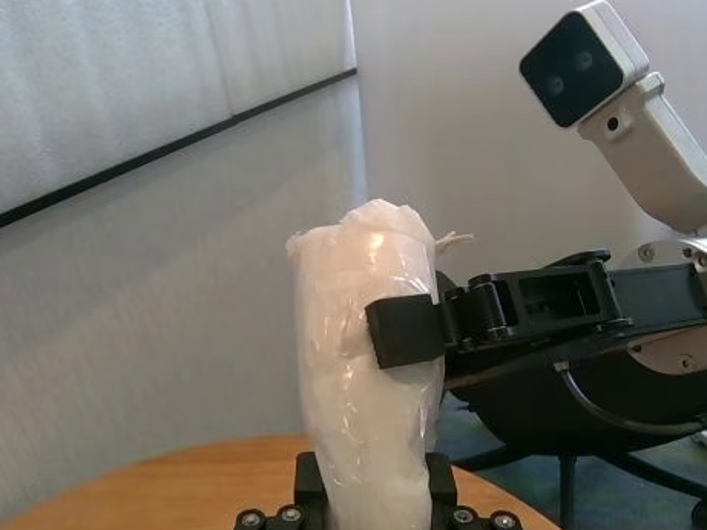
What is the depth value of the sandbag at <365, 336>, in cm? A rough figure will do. 15
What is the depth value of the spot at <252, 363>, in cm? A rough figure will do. 92
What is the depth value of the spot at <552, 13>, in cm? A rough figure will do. 110
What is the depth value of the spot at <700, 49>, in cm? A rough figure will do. 107
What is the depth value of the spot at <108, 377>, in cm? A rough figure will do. 65
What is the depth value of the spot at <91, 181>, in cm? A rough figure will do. 60
